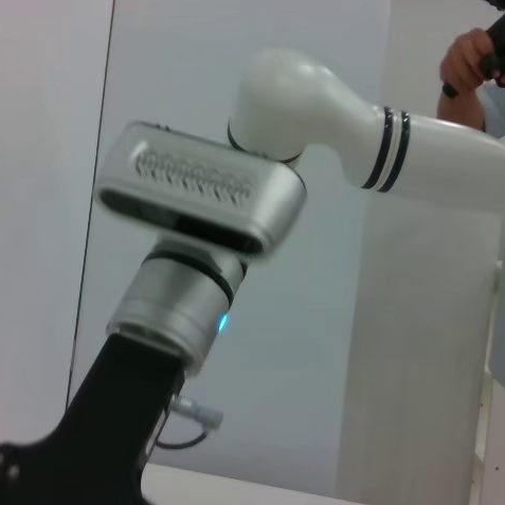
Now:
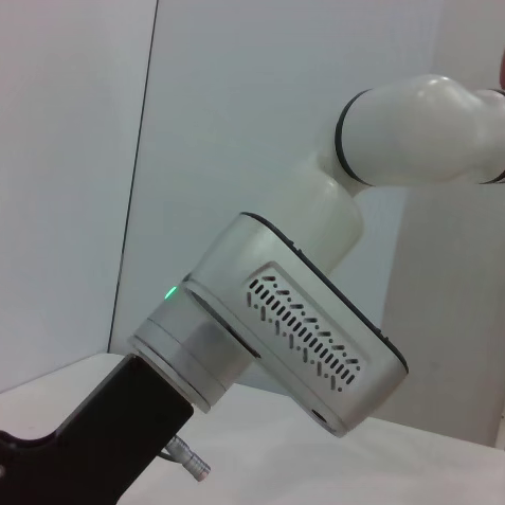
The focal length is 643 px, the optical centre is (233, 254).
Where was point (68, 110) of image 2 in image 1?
[14, 198]
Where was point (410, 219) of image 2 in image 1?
[365, 286]
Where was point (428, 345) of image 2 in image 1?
[393, 412]
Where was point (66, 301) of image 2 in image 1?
[14, 395]
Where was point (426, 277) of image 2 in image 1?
[385, 343]
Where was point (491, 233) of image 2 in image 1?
[445, 296]
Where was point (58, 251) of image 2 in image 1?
[5, 343]
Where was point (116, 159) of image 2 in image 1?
[66, 243]
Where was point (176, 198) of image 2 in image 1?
[129, 280]
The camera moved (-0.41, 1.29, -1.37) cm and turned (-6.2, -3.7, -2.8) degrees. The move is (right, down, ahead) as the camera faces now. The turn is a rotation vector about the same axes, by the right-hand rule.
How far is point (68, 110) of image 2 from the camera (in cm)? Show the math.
Match in image 1: (14, 198)
Lens distortion: small
With the camera's turn undone = (14, 198) rotated by (6.2, 3.7, 2.8) degrees = (61, 119)
Parallax in y = 119 − 110 = 9 px, too small to triangulate
Estimated depth ≈ 74.3 cm
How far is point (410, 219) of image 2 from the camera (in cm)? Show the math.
Match in image 1: (365, 286)
Lens distortion: small
With the camera's turn undone = (365, 286) rotated by (6.2, 3.7, 2.8) degrees = (409, 224)
Parallax in y = 224 − 219 = 5 px, too small to triangulate
Estimated depth ≈ 191.0 cm
